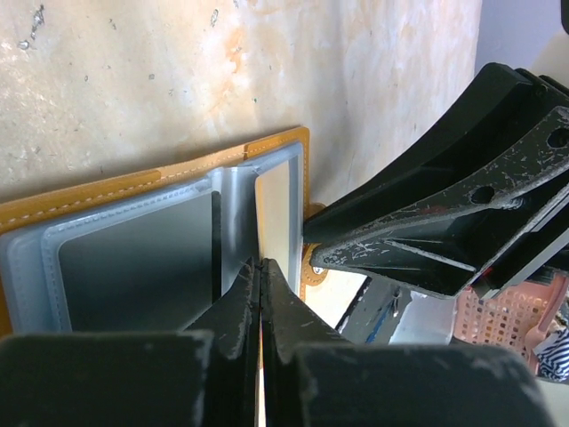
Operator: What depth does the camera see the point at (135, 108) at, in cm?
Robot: Roughly 11.1 cm.
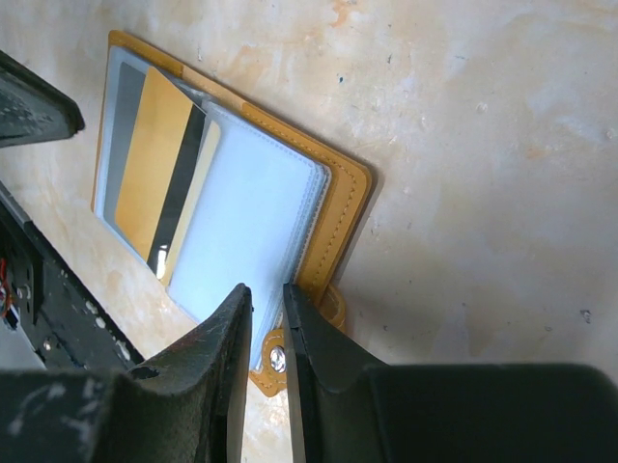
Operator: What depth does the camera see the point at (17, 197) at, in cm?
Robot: Roughly 35.4 cm.
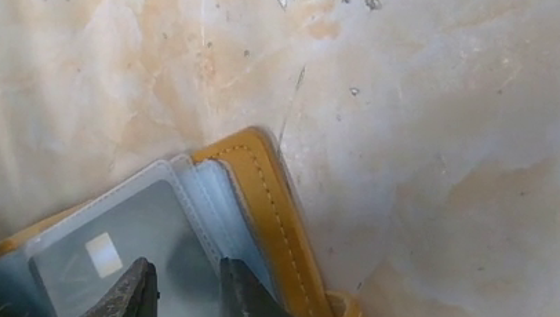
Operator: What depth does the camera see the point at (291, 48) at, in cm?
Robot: Roughly 13.7 cm.
